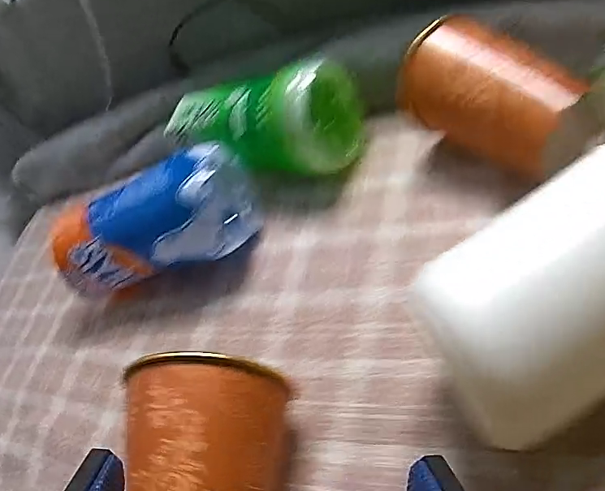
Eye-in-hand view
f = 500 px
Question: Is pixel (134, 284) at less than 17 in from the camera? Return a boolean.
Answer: True

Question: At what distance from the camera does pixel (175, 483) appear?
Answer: Approx. 14.8 cm.

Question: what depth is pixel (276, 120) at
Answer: Approx. 27.0 cm.

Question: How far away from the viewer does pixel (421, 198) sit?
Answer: Approx. 26.4 cm.

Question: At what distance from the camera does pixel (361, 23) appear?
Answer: Approx. 31.5 cm.

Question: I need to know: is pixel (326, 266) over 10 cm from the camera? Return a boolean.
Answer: True

